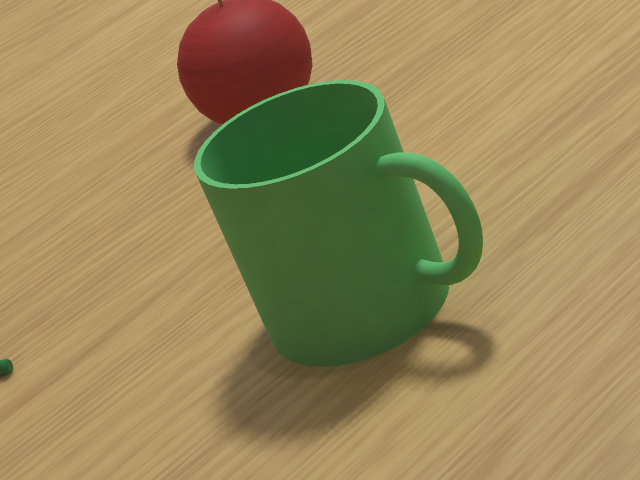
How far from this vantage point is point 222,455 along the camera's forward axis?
568 mm

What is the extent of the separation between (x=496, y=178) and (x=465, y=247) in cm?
12.9

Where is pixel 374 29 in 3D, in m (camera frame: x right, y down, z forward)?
(0.035, -0.136, 0.898)

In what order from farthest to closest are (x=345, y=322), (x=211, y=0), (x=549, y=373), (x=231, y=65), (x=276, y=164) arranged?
1. (x=211, y=0)
2. (x=231, y=65)
3. (x=276, y=164)
4. (x=345, y=322)
5. (x=549, y=373)

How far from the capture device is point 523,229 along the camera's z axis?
0.634 m

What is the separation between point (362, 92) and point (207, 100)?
21.9 centimetres

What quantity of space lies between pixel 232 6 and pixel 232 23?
1.6cm

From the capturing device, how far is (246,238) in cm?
57.1

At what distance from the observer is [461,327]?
1.923ft

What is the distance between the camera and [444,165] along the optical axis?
711mm

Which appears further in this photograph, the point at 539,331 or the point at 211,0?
the point at 211,0

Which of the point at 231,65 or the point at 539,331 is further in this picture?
the point at 231,65

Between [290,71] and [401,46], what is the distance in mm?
95

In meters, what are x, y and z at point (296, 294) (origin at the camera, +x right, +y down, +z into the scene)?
(-0.010, 0.023, 0.577)

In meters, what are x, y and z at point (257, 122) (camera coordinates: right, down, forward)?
(-0.028, -0.053, 0.620)

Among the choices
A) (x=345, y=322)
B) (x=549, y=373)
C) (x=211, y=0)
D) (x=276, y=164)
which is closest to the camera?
(x=549, y=373)

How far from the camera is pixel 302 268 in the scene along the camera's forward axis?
1.864 feet

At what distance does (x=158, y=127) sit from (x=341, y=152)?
0.355 metres

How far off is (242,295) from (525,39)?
0.824 feet

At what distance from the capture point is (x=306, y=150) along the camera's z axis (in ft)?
2.072

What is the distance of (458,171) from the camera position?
27.58 inches

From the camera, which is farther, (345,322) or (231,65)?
(231,65)

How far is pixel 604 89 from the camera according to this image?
2.363ft
